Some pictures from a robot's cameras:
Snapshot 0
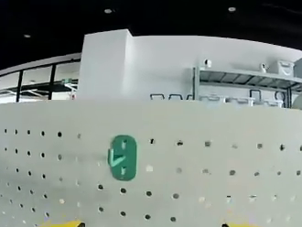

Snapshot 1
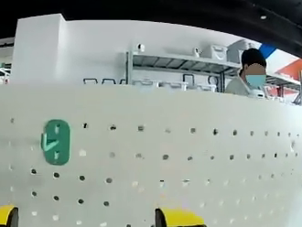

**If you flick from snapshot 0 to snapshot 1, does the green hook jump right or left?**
left

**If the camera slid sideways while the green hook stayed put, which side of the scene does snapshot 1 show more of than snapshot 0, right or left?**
right

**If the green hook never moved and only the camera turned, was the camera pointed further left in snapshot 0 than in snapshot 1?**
yes

